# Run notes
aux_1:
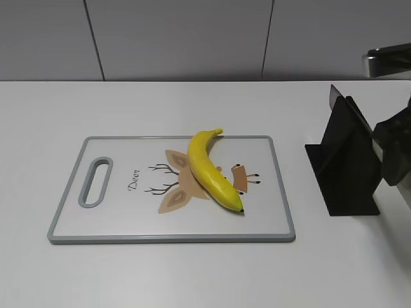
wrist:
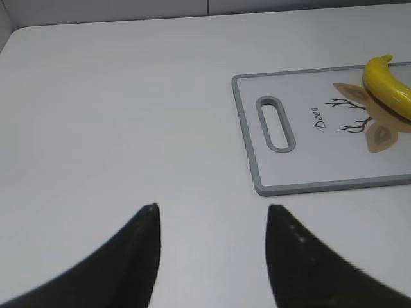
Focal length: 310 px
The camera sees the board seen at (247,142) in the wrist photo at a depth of 0.433 m.
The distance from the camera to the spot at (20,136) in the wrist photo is 0.453 m.
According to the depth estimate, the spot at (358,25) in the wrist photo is 0.620 m from the camera.
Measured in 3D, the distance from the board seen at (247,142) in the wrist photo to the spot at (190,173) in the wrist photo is 0.091 m.
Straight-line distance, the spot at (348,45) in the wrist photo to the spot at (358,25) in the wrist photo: 0.076 m.
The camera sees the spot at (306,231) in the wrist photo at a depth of 0.097 m.
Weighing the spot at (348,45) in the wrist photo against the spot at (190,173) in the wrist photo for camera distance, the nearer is the spot at (190,173) in the wrist photo.
